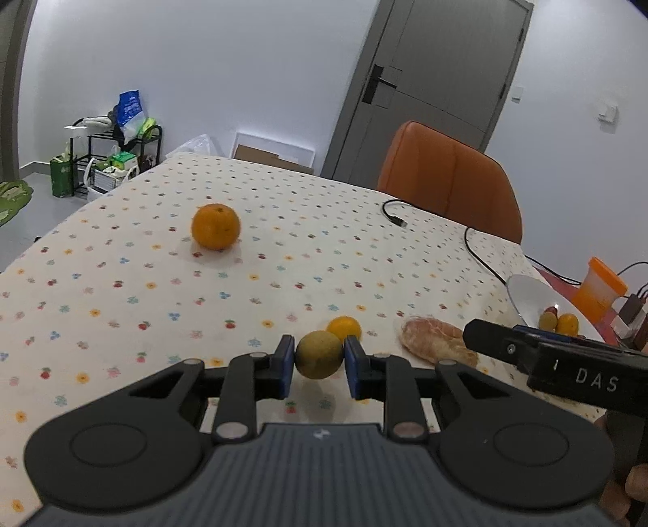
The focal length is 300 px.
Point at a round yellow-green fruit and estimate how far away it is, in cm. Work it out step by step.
Location: (318, 354)
Edge pixels: (319, 330), (319, 379)
Size in the image = 379 − 330 = 49 px
Actual size ≈ 2.4 cm
Distance = focal length × actual size ÷ size in the image = 300 × 2.4 ÷ 49 = 14.7 cm
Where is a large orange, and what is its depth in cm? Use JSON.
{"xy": [214, 226], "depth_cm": 23.1}
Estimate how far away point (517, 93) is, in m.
1.22
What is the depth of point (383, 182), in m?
0.55
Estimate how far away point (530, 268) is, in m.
0.49
